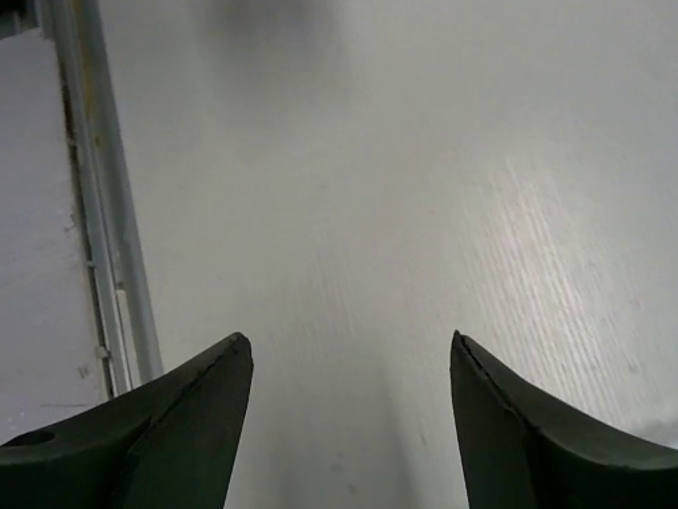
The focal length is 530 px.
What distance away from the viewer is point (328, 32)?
0.370 metres

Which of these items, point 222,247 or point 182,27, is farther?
point 182,27

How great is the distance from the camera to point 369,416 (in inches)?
12.35

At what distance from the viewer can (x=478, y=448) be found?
110 mm

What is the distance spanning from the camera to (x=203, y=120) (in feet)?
1.243

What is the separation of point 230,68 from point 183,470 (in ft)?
1.100

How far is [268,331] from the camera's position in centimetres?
33.9

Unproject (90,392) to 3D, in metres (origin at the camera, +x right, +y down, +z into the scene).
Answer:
(-0.165, 0.092, 0.353)

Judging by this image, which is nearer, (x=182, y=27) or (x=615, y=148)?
(x=615, y=148)

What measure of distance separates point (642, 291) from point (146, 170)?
1.098 feet

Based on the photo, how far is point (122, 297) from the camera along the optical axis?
37.0cm

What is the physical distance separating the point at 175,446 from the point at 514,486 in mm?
59

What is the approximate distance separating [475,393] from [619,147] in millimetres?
260

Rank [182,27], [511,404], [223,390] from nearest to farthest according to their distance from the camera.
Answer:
[511,404] < [223,390] < [182,27]

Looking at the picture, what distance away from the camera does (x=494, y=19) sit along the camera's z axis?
1.132 feet

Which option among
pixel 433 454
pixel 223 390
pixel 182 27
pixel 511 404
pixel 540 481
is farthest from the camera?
pixel 182 27

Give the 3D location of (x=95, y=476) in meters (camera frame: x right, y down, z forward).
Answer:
(-0.031, 0.029, 0.067)

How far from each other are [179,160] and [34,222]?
116 mm

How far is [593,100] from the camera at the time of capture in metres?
0.321

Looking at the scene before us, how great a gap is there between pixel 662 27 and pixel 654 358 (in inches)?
8.07

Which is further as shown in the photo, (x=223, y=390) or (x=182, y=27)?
(x=182, y=27)

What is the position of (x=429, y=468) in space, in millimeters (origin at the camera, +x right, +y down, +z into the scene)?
(54, 127, 300)

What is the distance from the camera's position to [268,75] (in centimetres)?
37.4
